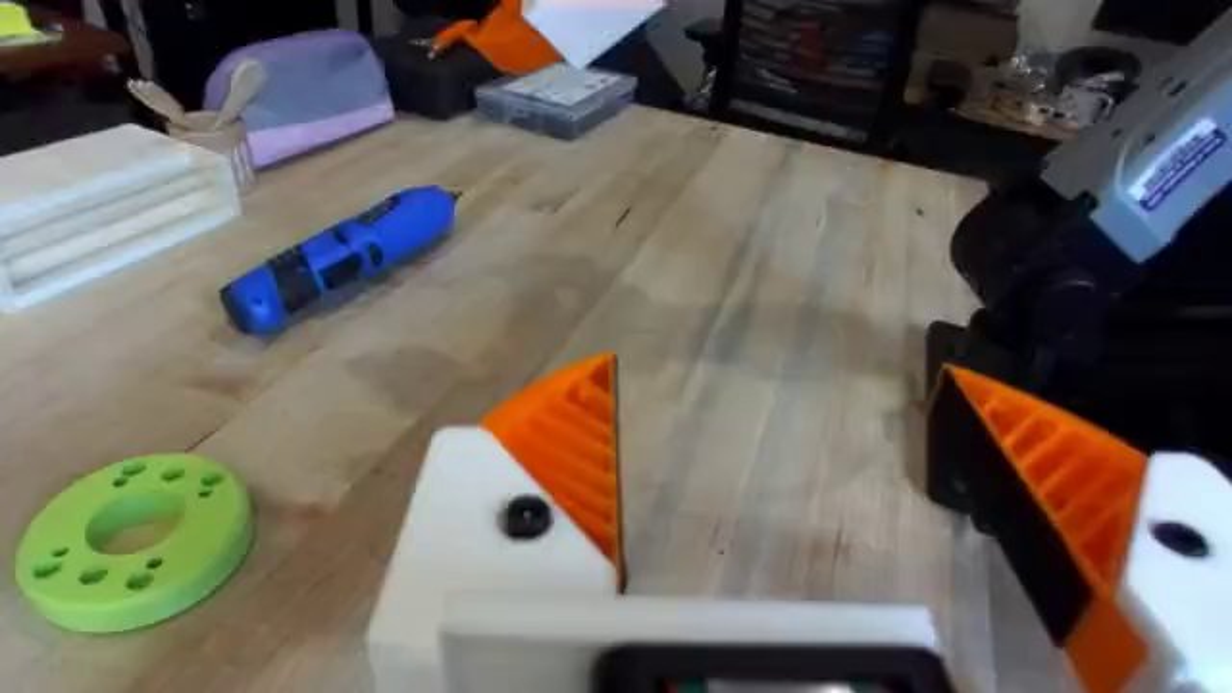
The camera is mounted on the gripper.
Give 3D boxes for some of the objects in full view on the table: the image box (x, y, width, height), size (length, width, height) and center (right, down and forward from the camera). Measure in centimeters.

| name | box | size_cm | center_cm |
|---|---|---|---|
| green plastic disc | [15, 454, 237, 179] | [8.8, 8.4, 2.0] | [-21.2, 8.9, 31.3] |

